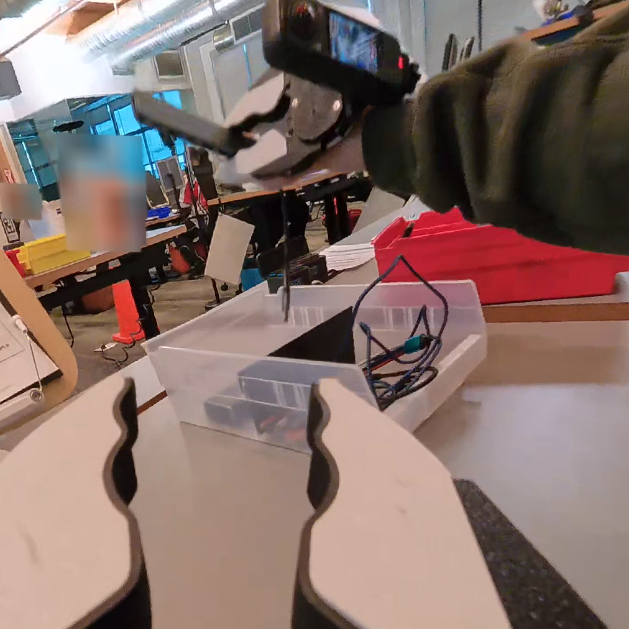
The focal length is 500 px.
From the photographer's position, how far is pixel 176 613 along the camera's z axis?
0.936ft

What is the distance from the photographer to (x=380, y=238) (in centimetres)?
79.5

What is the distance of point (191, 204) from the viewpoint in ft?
16.156

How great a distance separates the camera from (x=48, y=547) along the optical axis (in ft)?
0.213

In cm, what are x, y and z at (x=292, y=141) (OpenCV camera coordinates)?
(-2.7, -13.8, 47.1)

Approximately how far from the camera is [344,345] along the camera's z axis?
610 mm

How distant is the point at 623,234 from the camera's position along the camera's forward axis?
385 mm

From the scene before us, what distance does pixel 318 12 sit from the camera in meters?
0.396

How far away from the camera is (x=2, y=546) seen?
63 mm

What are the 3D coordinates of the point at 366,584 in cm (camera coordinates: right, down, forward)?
(0.7, 3.9, 6.7)

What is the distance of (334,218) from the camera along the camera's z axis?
4544 millimetres
